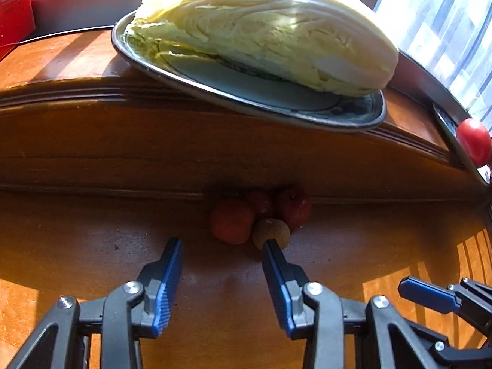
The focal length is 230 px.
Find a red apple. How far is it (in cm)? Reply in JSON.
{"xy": [293, 204], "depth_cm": 16.6}
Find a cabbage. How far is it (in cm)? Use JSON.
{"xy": [310, 35], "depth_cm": 7.9}
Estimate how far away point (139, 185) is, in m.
0.165
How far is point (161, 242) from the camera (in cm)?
15.8
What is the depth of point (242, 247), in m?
0.167
